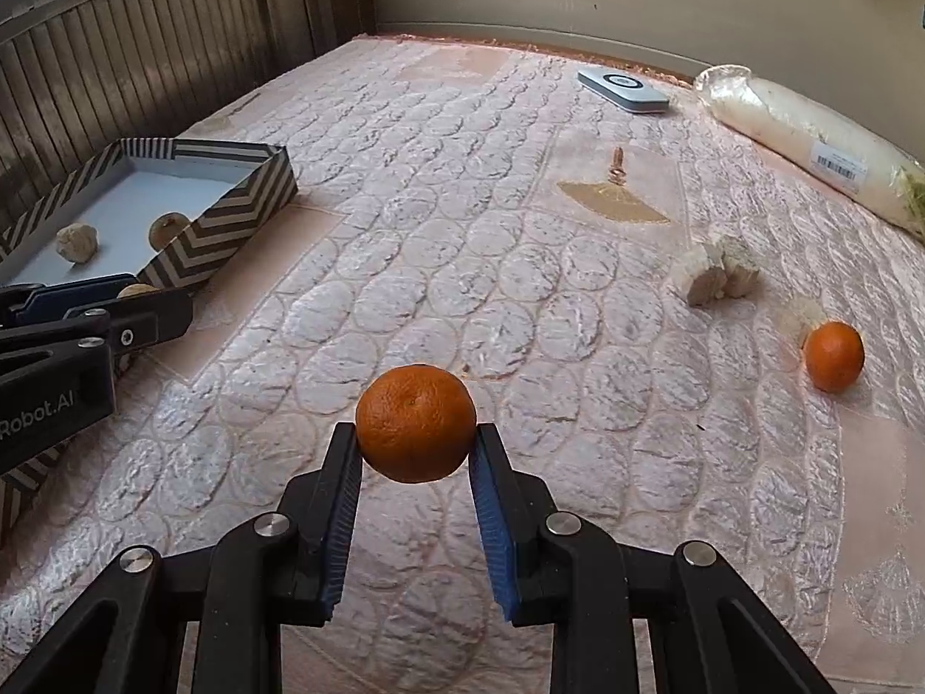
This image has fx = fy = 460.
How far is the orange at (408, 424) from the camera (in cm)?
11.5
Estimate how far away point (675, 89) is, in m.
0.395
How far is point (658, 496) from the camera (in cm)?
13.8
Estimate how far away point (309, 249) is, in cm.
24.6
